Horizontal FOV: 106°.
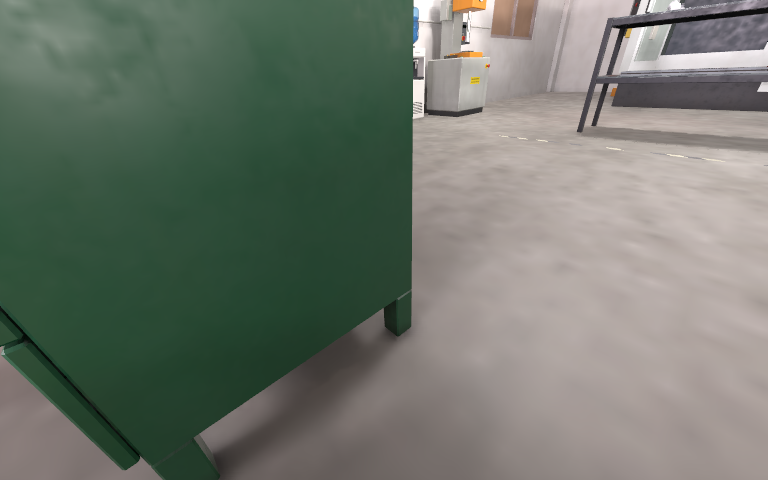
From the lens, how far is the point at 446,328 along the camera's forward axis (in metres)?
0.711

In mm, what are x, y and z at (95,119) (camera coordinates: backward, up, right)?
(-236, 98, -235)

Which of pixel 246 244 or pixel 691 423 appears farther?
pixel 691 423

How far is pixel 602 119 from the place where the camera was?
3.246 metres

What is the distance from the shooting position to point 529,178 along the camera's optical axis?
1.638 m

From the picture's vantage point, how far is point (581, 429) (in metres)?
0.501

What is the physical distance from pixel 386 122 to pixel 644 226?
120.2 centimetres

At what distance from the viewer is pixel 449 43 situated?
3810 mm

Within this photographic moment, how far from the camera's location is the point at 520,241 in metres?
1.050

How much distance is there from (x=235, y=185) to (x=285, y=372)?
0.319 m

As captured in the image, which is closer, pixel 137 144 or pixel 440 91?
pixel 137 144

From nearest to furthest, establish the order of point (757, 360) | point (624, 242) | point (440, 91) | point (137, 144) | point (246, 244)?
point (137, 144) < point (246, 244) < point (757, 360) < point (624, 242) < point (440, 91)

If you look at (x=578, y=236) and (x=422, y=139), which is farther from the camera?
(x=422, y=139)

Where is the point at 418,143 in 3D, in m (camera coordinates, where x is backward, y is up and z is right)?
(-2.564, 0.856, 0.306)

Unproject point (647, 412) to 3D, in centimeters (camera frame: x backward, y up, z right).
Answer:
(-52.1, -31.1, 47.5)

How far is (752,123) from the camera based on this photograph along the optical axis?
8.868ft

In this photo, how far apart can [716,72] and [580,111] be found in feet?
6.336

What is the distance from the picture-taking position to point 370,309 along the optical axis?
0.578 meters

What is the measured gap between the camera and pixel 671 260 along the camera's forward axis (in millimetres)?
912

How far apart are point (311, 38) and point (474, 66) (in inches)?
163.27

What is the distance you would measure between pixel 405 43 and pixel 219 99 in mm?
274

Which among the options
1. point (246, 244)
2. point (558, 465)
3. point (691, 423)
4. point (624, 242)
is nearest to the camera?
point (246, 244)

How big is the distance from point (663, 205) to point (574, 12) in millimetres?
7447
